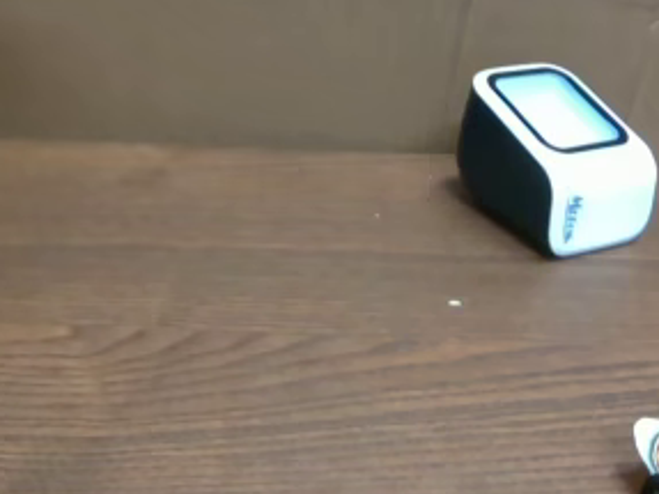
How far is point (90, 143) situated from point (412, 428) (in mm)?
382

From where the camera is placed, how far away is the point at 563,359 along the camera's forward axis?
1.349 feet

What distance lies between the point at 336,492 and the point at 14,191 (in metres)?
0.339

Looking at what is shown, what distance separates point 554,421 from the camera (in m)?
0.367

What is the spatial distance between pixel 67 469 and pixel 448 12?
17.28 inches

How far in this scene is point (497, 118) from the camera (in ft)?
1.657

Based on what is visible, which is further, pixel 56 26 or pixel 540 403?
pixel 56 26

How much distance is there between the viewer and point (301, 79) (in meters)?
0.600

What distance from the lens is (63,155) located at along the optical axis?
574 millimetres

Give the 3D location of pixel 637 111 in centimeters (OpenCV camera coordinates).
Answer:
(24.4, -10.9, 63.9)

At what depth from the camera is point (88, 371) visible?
36.0 cm

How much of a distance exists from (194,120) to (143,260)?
192 mm

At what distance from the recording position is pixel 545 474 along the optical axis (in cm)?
33.7

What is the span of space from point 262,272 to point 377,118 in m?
0.220

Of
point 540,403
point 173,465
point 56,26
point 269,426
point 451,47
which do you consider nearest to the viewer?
point 173,465

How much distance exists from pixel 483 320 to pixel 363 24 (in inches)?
10.48

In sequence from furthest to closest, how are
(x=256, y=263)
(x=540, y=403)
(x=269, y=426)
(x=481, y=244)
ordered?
(x=481, y=244)
(x=256, y=263)
(x=540, y=403)
(x=269, y=426)

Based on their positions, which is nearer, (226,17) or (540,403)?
(540,403)

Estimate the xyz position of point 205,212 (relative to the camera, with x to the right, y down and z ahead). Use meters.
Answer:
(-0.088, -0.024, 0.515)

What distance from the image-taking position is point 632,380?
1.319ft

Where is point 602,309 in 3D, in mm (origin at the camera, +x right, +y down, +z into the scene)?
(156, 36, 458)

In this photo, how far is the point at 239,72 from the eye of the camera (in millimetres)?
593

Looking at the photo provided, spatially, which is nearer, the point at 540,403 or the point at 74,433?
the point at 74,433
